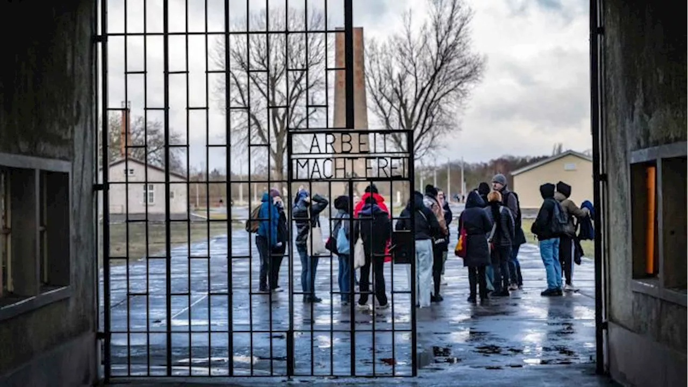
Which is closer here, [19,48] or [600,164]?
[19,48]

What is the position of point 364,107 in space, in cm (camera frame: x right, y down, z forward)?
(67, -284, 3491)

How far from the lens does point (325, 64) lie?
973cm

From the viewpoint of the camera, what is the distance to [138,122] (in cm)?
2692

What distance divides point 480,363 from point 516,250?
7.02m

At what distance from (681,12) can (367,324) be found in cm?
676

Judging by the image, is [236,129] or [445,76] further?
[445,76]

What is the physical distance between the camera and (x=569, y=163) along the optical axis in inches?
3137

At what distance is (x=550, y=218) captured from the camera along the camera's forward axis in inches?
650

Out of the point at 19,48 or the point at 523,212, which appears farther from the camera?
the point at 523,212

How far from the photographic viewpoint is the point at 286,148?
10.2 metres

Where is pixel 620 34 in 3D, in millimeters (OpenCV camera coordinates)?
(2521, -1448, 9578)

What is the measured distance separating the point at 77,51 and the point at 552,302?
9.36 m

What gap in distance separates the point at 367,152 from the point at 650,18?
2661 millimetres

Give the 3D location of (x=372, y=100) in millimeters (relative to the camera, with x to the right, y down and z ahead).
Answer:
(1176, -3802, 42875)

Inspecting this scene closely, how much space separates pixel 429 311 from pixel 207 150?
626cm

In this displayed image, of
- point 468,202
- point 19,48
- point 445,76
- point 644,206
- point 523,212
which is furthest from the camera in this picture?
point 523,212

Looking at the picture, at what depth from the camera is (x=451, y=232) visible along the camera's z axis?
4159cm

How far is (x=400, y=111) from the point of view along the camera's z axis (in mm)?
41719

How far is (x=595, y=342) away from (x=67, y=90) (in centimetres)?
589

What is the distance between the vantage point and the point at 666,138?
27.4 feet

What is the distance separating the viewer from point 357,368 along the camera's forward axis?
34.3 feet

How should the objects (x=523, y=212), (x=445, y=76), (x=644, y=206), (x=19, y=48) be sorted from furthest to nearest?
(x=523, y=212) > (x=445, y=76) > (x=644, y=206) > (x=19, y=48)
